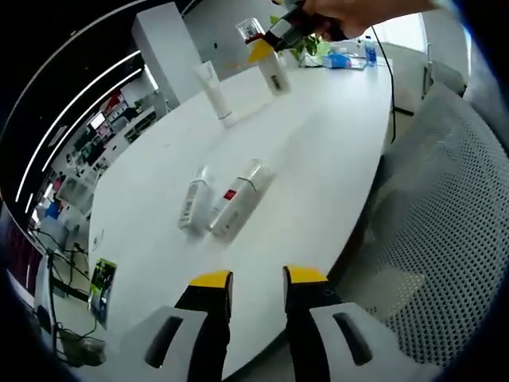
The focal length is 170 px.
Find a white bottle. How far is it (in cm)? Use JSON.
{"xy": [195, 214], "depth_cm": 21.6}
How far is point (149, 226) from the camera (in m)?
0.268
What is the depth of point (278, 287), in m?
0.151
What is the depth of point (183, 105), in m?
0.904
